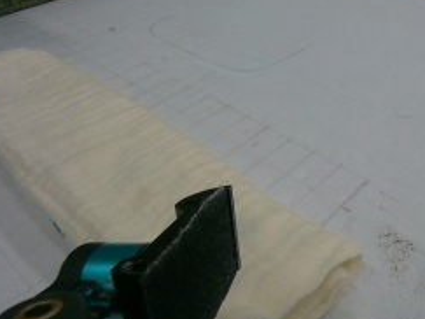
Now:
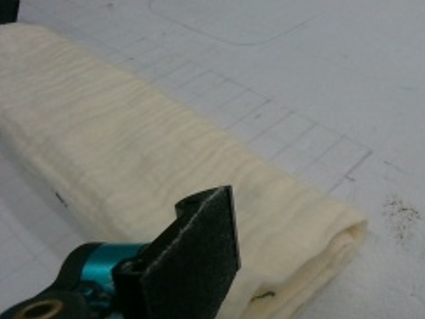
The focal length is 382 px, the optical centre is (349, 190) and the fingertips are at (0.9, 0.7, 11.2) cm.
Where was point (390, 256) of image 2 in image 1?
[385, 290]
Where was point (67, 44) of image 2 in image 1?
[68, 70]
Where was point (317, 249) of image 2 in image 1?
[312, 285]
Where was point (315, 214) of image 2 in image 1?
[310, 249]
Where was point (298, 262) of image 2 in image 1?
[293, 298]
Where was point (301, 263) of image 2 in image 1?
[296, 300]
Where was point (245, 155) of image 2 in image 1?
[242, 186]
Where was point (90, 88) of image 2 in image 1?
[90, 116]
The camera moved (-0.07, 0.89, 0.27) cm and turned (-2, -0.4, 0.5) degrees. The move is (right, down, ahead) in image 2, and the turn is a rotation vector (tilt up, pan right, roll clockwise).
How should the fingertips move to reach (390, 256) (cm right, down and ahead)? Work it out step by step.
In image 1: (385, 290)
Lens distortion: small
Corrected for the turn = (385, 290) rotated by (2, 0.4, -0.5) degrees = (388, 276)
Parallax in y = 276 - 256 = 20 px
Pixels from centre = 276 - 190 = 86 px
Depth = (focal length × move down - pixels from centre × move ahead) / parallax = (382 × 0.89 - 86 × 0.27) / 20 = (339.98 - 23.22) / 20 = 316.76 / 20 = 15.8 cm
Right of the camera = (x - centre x) × depth / focal length = (390 - 349) × 15.8 / 382 = 1.7 cm
Down from the camera = (y - centre y) × depth / focal length = (256 - 190) × 15.8 / 382 = 2.7 cm
Offset = (right, down, depth) - fingertips = (1.7, 2.7, 15.8) - (0.9, 0.7, 11.2) = (0.8, 2.0, 4.6) cm
Would closing now pinch that exact spot? no
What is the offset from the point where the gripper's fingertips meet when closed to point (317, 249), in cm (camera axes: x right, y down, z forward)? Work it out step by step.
In image 1: (312, 285)
Lens distortion: small
Corrected for the turn = (312, 285) rotated by (2, 0.4, -0.5) degrees = (316, 271)
Parallax in y = 271 - 249 = 22 px
Pixels from centre = 271 - 190 = 81 px
Depth = (focal length × move down - pixels from centre × move ahead) / parallax = (382 × 0.89 - 81 × 0.27) / 22 = (339.98 - 21.87) / 22 = 318.11 / 22 = 14.5 cm
Right of the camera = (x - centre x) × depth / focal length = (317 - 349) × 14.5 / 382 = -1.2 cm
Down from the camera = (y - centre y) × depth / focal length = (249 - 190) × 14.5 / 382 = 2.2 cm
Offset = (right, down, depth) - fingertips = (-1.2, 2.2, 14.5) - (0.9, 0.7, 11.2) = (-2.1, 1.5, 3.3) cm
Would closing now pinch that exact spot? no
